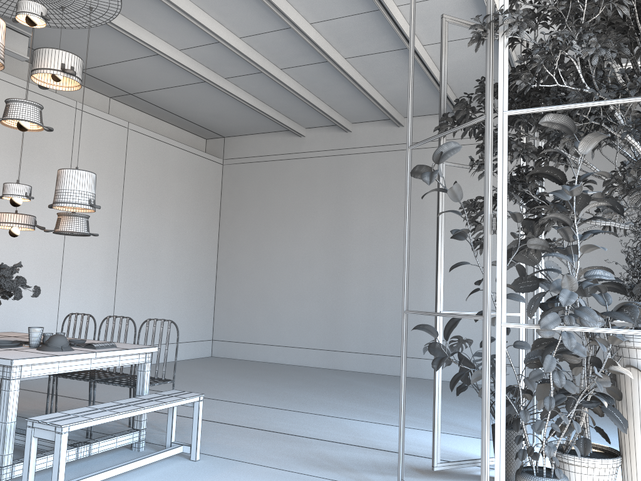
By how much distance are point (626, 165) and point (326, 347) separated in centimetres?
638

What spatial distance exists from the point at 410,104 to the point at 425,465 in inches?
105

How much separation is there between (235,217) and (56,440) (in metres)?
7.90

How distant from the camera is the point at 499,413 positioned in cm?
280

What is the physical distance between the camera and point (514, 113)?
294 centimetres

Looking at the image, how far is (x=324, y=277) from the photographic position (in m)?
9.81

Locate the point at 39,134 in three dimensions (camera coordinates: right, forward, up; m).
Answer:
(-3.75, 7.40, 1.41)

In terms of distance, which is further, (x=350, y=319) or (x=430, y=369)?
(x=350, y=319)

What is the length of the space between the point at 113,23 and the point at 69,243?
320 cm

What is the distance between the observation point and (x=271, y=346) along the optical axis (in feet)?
33.3

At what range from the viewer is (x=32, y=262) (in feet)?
23.9

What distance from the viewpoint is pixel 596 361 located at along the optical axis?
342 centimetres

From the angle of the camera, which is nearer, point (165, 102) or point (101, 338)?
point (101, 338)

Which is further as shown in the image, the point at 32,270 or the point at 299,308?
the point at 299,308

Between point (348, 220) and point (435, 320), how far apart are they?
582 centimetres

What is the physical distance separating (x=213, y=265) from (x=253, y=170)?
78.9 inches

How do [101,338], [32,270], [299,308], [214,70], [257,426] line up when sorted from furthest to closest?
[299,308], [101,338], [214,70], [32,270], [257,426]

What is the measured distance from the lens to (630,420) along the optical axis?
3245 millimetres

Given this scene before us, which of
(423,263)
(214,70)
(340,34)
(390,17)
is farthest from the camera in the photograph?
(423,263)

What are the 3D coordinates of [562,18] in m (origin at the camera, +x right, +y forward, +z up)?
(1.51, 3.46, 1.38)

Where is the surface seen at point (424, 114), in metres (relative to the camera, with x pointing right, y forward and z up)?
(1.73, 9.26, 2.10)

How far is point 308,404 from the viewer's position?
251 inches

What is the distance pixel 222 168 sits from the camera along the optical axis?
11.0 metres
